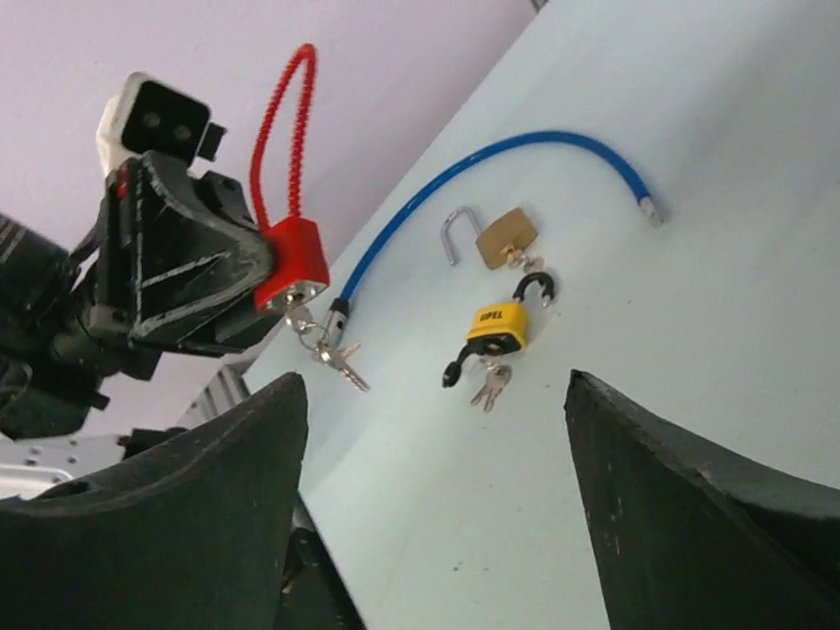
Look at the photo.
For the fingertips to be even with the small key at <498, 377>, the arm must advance 17.8 cm.
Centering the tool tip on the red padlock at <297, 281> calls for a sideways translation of 5.7 cm to the left.
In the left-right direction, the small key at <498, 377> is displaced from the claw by 4.9 cm to the right.
